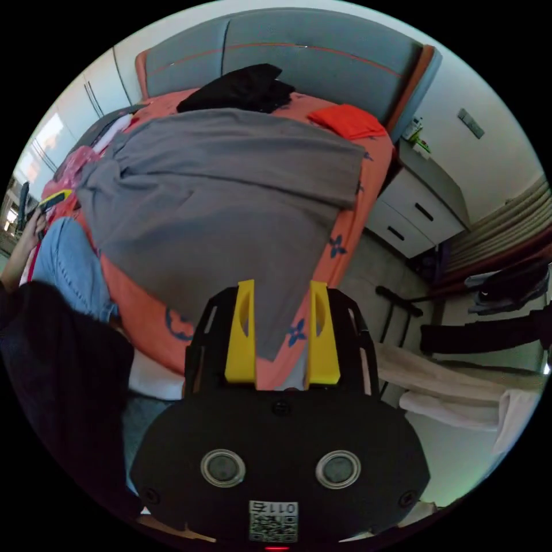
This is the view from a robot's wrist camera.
i need the depth for the spot at pixel (256, 138)
Give it in centimeters. Tell me briefly. Approximately 32.3 cm.
I'd like the distance from the camera to the spot at pixel (311, 195). Give it in centimeters. Tell me briefly. It's roughly 28.6 cm from the lens.
What distance separates the spot at pixel (299, 205) from the camera? Give it in centimeters. Tell me briefly. The depth is 28.5 cm.
